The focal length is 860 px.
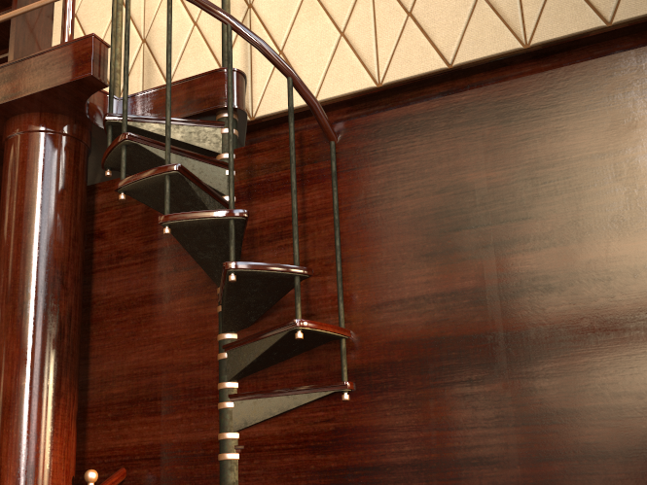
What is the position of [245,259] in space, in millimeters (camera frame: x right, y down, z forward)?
(-272, 58, 2993)

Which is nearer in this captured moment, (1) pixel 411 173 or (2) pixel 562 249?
(2) pixel 562 249

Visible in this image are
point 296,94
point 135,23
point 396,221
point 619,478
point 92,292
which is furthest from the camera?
point 135,23

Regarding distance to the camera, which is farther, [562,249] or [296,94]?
[296,94]

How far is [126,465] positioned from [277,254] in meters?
0.91

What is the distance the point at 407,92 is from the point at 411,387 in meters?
1.50

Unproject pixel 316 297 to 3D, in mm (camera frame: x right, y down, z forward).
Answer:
(-23, 182, 2836)

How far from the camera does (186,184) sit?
9.04 ft

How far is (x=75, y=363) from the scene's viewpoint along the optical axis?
9.63 ft

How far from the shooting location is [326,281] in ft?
9.31

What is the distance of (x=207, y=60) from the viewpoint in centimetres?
405

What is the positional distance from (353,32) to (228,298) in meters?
1.55

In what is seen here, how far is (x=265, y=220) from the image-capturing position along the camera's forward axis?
3004 millimetres

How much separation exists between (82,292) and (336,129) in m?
1.08

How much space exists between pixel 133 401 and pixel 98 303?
42 centimetres

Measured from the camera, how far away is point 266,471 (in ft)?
8.99

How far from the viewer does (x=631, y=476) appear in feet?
7.58

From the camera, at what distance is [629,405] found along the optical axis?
2.36m

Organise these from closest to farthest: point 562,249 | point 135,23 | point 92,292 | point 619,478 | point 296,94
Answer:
1. point 619,478
2. point 562,249
3. point 92,292
4. point 296,94
5. point 135,23

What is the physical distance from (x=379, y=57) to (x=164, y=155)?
1.17m

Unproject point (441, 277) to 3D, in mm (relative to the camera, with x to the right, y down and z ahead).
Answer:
(360, 108, 2679)

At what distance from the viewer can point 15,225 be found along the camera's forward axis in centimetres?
297
